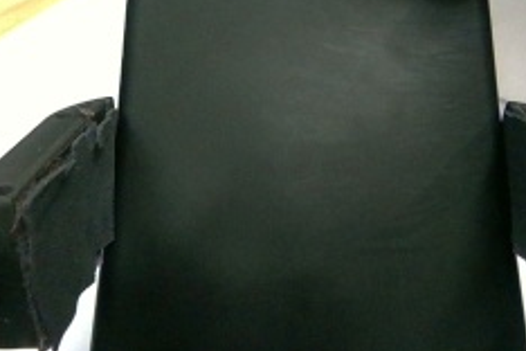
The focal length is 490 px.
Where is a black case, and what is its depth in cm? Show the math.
Location: (311, 264)
Edges: (122, 111), (497, 111)
Apparent size = 497 − 122 = 375 px
Real size ≈ 6.5 cm
Depth = focal length × real size / apparent size = 490 × 6.5 / 375 = 8.5 cm
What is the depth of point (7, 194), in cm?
6.1
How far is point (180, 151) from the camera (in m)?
0.08
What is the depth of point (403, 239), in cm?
7.9
